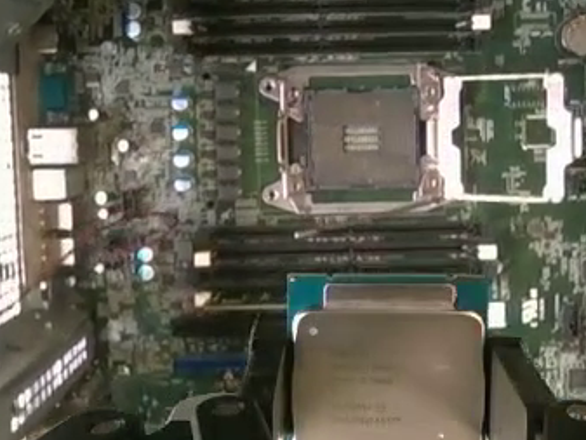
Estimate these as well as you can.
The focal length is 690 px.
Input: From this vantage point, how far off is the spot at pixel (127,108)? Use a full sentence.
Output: The distance from the camera to the spot at pixel (127,108) is 35.4 centimetres.
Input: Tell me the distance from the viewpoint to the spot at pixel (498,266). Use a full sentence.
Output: From the look of it, the spot at pixel (498,266) is 35.0 centimetres from the camera.
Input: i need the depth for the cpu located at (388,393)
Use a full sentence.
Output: The distance between the lens and the cpu located at (388,393) is 15.8 centimetres.
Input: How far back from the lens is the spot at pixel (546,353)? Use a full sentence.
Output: Measured from the camera, the spot at pixel (546,353) is 36.8 centimetres away.
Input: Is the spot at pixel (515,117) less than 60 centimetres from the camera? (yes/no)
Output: yes
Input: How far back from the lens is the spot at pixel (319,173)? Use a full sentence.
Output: The estimated depth of the spot at pixel (319,173) from the camera is 35.5 centimetres.
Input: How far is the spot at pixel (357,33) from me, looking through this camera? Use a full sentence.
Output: From where the picture was taken, the spot at pixel (357,33) is about 34.4 centimetres away.
